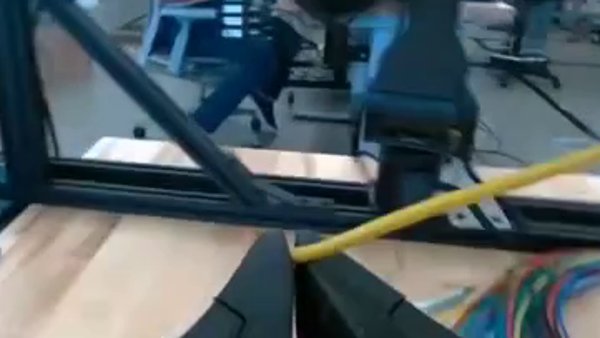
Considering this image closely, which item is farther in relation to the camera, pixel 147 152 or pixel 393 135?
pixel 147 152

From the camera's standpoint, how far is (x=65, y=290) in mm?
390

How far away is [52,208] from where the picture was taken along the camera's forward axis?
50.0cm

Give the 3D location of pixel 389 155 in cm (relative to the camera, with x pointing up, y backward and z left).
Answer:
(1.2, -48.1, -7.6)

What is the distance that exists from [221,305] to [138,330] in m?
0.317

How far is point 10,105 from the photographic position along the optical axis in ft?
1.541

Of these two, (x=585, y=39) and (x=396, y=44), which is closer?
(x=396, y=44)

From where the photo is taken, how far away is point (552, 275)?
0.431 meters

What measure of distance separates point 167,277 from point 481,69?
4076 millimetres

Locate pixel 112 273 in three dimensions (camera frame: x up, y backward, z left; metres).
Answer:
(-0.083, -0.415, 0.150)

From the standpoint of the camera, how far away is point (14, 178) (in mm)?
496

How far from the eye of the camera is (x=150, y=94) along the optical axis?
46.9 cm

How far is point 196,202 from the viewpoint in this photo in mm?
498

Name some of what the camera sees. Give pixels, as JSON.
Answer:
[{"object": "cord", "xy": [540, 175]}]

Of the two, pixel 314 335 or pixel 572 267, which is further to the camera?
pixel 572 267

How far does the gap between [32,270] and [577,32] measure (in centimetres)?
500.2

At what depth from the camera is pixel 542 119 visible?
10.981 feet

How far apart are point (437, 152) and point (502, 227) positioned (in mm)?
88
